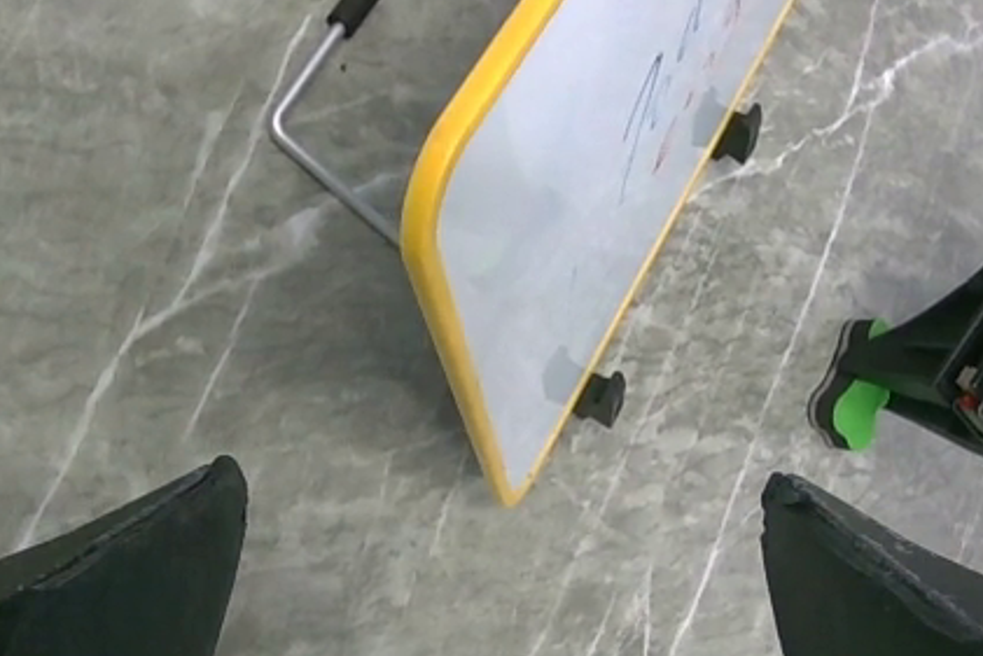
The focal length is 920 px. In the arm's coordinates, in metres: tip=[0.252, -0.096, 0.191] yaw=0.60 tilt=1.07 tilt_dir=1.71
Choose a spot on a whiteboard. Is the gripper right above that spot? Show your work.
Whiteboard: pixel (568, 150)
Going straight down, the gripper lands at: (162, 439)
Gap right in the image ≈ 0.056 m
Gap up in the image ≈ 0.076 m
Image right, in the arm's axes = (cos(yaw), sin(yaw)) = (cos(0.60), sin(0.60)) = (0.825, 0.565)
Image up, in the arm's axes = (-sin(yaw), cos(yaw)) = (-0.565, 0.825)
Move = gap right · image right + gap up · image up = 0.056 · (0.825, 0.565) + 0.076 · (-0.565, 0.825) = (0.003, 0.094) m
New position = tip + move = (0.252, -0.096) + (0.003, 0.094) = (0.255, -0.002) m
Length of the move = √(0.003² + 0.094²) = 0.094 m
Lined up (within 0.02 m)? 0.094 ≥ 0.02, so no
